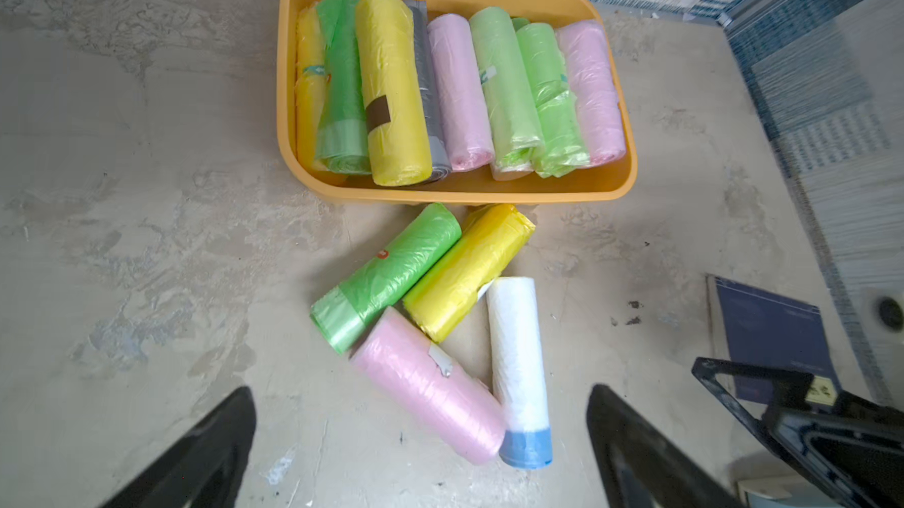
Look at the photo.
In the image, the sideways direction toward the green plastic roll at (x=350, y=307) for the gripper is left.
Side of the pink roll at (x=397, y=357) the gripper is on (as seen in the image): right
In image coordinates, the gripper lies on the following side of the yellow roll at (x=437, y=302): left.
